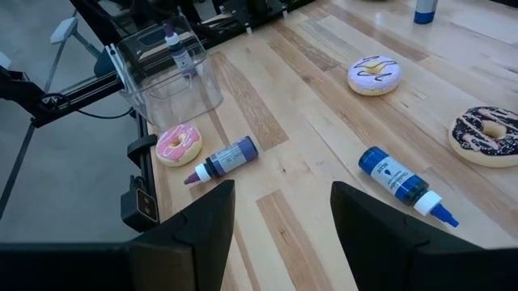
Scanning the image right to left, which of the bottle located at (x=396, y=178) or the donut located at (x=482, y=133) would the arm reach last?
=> the bottle
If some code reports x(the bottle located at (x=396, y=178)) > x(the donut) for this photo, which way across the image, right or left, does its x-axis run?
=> left
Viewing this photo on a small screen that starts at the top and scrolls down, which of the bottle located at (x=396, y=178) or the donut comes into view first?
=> the donut
